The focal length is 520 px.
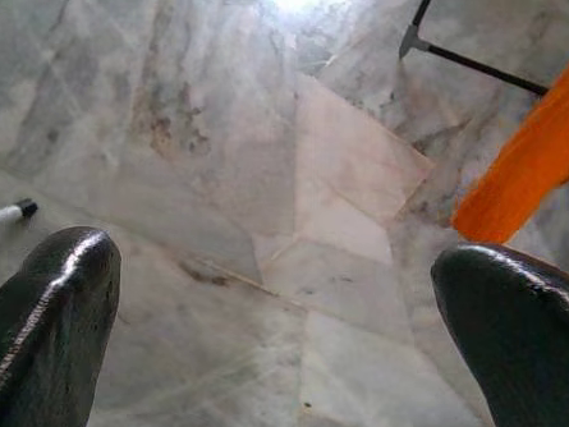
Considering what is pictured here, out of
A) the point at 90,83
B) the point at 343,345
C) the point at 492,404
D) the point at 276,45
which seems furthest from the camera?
the point at 276,45

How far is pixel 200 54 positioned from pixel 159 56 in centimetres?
8.3

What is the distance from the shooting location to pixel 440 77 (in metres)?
1.195

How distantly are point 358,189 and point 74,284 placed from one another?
0.907 meters

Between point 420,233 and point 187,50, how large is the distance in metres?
0.580

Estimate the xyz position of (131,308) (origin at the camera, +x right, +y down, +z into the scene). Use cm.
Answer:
(-22.4, 14.0, 75.2)

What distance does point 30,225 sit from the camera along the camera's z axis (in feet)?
2.568

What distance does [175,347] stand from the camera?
2.424 ft

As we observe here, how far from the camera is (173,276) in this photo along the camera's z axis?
0.794m

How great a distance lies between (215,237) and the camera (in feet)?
2.773

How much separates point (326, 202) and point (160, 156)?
0.302m

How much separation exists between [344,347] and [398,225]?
0.258 m

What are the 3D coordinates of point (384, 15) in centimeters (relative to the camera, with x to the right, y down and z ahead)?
(23.6, -46.8, 127.1)

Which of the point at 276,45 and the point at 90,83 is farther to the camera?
the point at 276,45

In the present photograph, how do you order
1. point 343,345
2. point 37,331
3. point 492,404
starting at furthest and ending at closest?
1. point 343,345
2. point 492,404
3. point 37,331

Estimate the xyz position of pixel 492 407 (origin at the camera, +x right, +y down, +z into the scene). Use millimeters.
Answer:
(35, 33, 88)

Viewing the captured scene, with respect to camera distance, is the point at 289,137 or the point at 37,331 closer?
the point at 37,331

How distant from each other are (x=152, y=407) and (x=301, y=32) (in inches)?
33.16

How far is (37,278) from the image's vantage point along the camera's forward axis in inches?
2.92

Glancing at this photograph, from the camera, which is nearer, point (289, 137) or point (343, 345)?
point (343, 345)

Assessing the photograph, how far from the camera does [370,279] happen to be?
0.874 metres

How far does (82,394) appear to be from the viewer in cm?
8.3

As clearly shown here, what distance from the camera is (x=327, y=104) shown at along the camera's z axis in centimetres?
106.7
